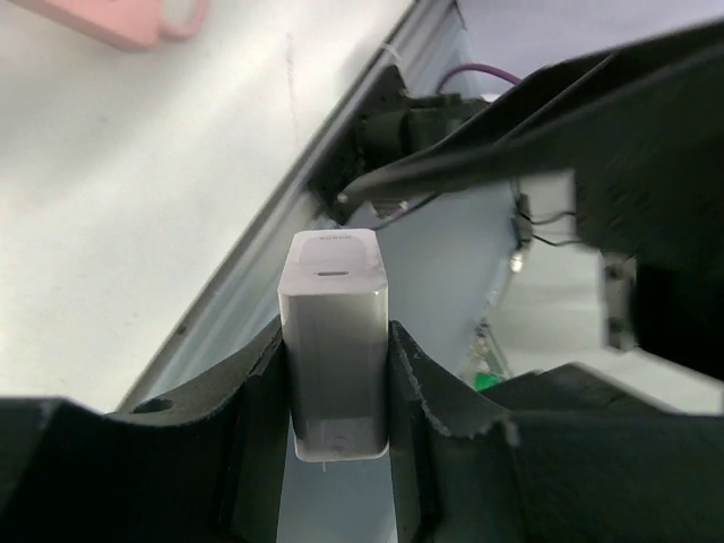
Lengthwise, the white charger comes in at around 7.4cm.
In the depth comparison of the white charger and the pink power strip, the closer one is the white charger.
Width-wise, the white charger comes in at 2.7cm.
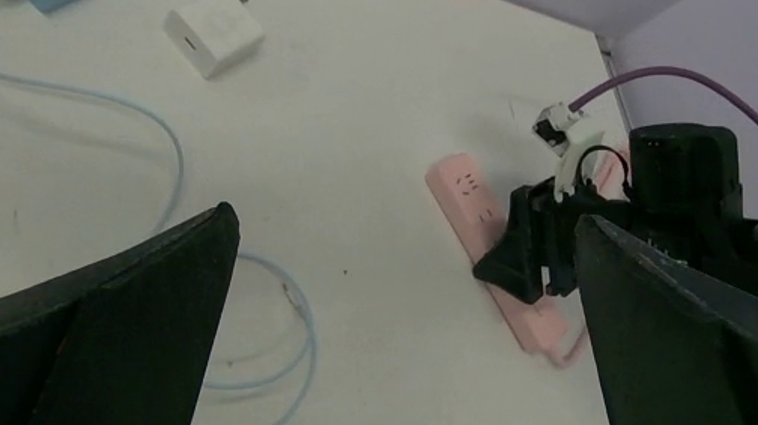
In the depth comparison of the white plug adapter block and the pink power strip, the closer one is the white plug adapter block.
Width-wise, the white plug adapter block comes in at 6.2cm.
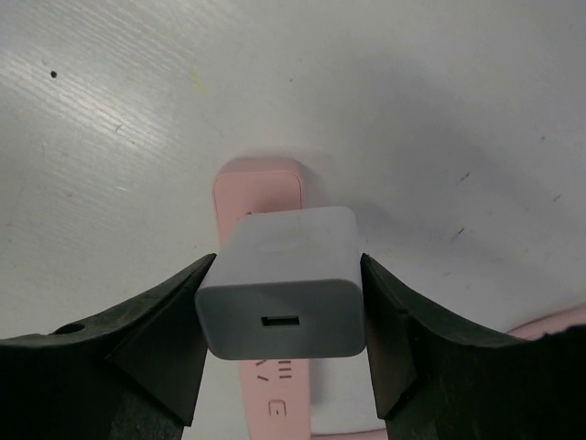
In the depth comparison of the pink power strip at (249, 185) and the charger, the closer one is the charger.
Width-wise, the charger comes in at 5.0cm.
